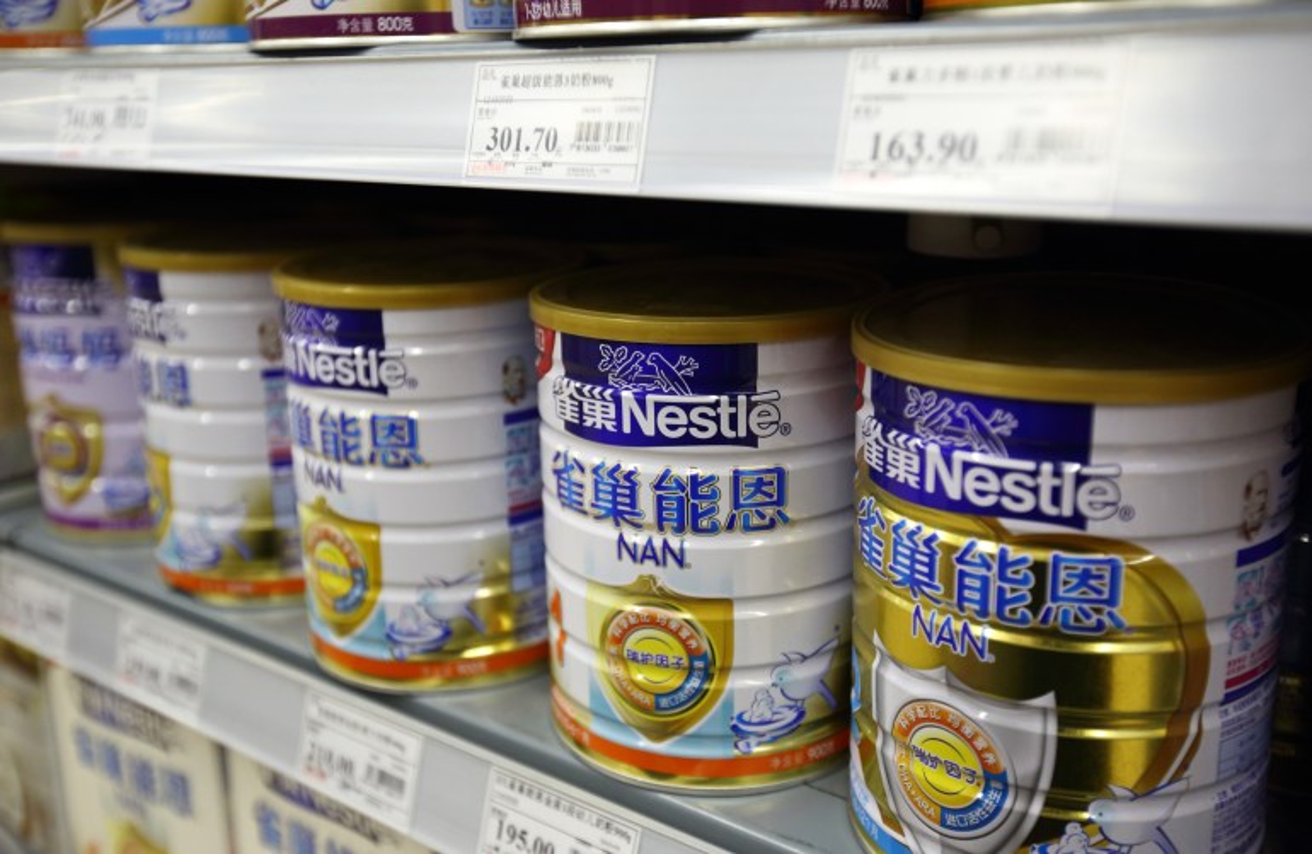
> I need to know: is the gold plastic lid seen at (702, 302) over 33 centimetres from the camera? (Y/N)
Y
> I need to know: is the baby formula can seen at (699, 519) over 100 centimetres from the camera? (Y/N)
N
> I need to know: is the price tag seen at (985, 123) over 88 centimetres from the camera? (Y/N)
N
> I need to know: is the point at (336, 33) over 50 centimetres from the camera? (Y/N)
Y
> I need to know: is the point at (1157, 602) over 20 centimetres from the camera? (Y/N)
Y
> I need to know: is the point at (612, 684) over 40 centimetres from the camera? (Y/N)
Y
